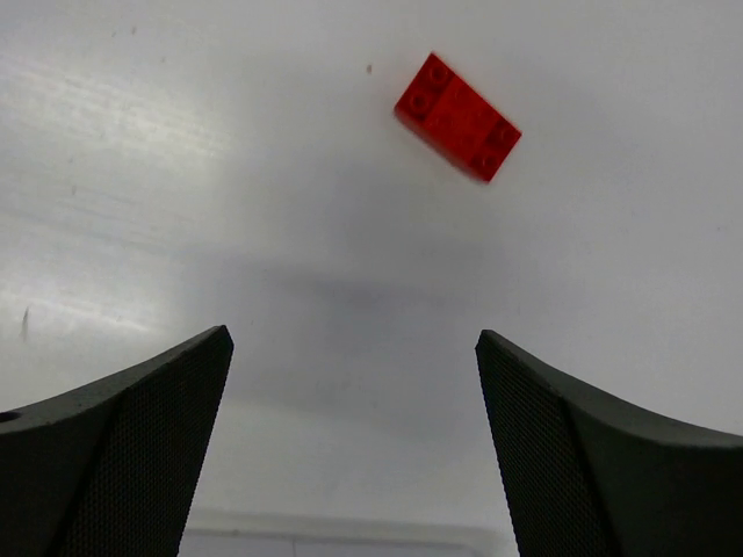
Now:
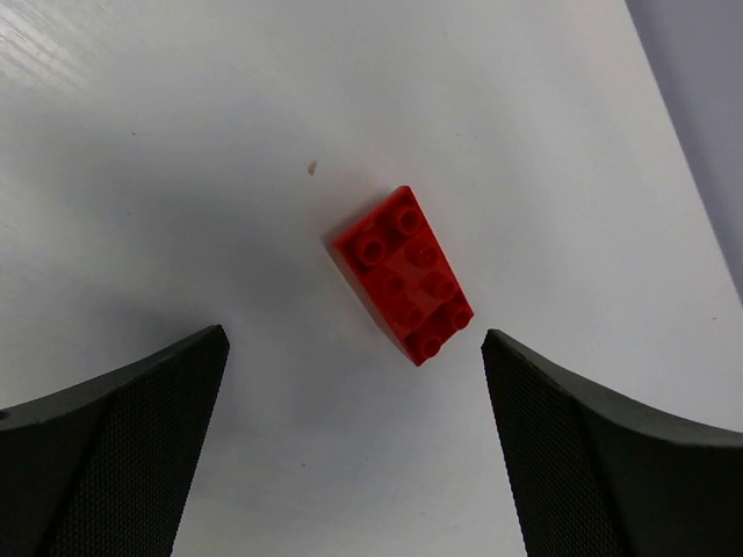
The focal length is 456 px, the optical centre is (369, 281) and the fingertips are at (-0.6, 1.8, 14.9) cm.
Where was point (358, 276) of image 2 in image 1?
[418, 125]
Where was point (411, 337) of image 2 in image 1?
[474, 159]
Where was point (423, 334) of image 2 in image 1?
[481, 154]
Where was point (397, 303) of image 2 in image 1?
[453, 136]
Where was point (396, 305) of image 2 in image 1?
[453, 138]
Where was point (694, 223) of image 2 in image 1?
out of view
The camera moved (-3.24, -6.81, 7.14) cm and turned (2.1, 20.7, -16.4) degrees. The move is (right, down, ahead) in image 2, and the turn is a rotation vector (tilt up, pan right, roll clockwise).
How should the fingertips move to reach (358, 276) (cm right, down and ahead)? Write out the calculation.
Match in image 1: (418, 125)
Lens distortion: small
Corrected for the turn = (418, 125) rotated by (-2.1, -20.7, 16.4) degrees = (294, 138)
Shift in y = 138 - 276 = -138 px
Pixels from centre = 138 - 281 = -143 px
Depth = (focal length * move down - pixels from centre * move ahead) / shift = (456 * (-6.81) - (-143) * 7.14) / (-138) = (-3105.36 - (-1021.02)) / (-138) = -2084.34 / (-138) = 15.1 cm
Right of the camera = (x - centre x) * depth / focal length = (358 - 369) * 15.1 / 456 = -0.4 cm
Down from the camera = (y - centre y) * depth / focal length = (276 - 281) * 15.1 / 456 = -0.2 cm
Offset = (right, down, depth) - fingertips = (-0.4, -0.2, 15.1) - (-0.6, 1.8, 14.9) = (0.2, -2.0, 0.2) cm
Between the fingers? no
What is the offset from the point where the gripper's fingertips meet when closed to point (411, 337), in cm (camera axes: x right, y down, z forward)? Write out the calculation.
Match in image 1: (474, 159)
Lens distortion: small
Corrected for the turn = (474, 159) rotated by (-2.1, -20.7, 16.4) degrees = (336, 190)
Shift in y = 190 - 337 = -147 px
Pixels from centre = 190 - 281 = -91 px
Depth = (focal length * move down - pixels from centre * move ahead) / shift = (456 * (-6.81) - (-91) * 7.14) / (-147) = (-3105.36 - (-649.74)) / (-147) = -2455.62 / (-147) = 16.7 cm
Right of the camera = (x - centre x) * depth / focal length = (411 - 369) * 16.7 / 456 = 1.5 cm
Down from the camera = (y - centre y) * depth / focal length = (337 - 281) * 16.7 / 456 = 2.1 cm
Offset = (right, down, depth) - fingertips = (1.5, 2.1, 16.7) - (-0.6, 1.8, 14.9) = (2.1, 0.3, 1.8) cm
Between the fingers? maybe
